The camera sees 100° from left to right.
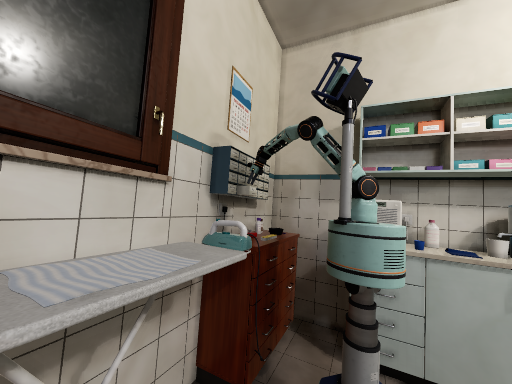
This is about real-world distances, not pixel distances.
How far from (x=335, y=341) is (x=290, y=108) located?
226.8cm

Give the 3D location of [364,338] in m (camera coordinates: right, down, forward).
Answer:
(0.489, 0.660, 0.973)

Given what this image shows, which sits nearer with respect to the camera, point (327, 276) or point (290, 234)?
point (290, 234)

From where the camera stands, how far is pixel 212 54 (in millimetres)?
1382

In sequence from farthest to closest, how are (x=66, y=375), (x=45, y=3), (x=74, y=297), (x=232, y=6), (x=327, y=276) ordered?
1. (x=327, y=276)
2. (x=232, y=6)
3. (x=66, y=375)
4. (x=45, y=3)
5. (x=74, y=297)

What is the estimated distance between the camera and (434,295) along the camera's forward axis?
134.7cm

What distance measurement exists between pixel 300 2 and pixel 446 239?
2340 millimetres

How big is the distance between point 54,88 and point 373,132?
6.524ft

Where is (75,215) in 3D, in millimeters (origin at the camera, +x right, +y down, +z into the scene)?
(-624, 81, 747)

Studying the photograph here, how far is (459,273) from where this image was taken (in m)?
1.305

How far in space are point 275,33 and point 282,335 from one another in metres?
2.844

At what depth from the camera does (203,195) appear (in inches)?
52.83

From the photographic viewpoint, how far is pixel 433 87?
1.826m

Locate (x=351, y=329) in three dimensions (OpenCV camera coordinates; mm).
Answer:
(446, 642, 1009)

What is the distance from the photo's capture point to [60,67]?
69.3 cm

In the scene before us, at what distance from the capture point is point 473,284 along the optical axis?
1274 mm

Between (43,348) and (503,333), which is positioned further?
(503,333)

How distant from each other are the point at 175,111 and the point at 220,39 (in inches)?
27.98

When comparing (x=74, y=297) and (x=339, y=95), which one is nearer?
(x=74, y=297)

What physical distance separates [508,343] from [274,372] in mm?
1340

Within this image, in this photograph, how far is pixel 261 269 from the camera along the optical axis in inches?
50.65

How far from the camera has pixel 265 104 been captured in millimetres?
2132

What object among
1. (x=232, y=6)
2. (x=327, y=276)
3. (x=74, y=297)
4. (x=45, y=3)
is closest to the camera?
(x=74, y=297)
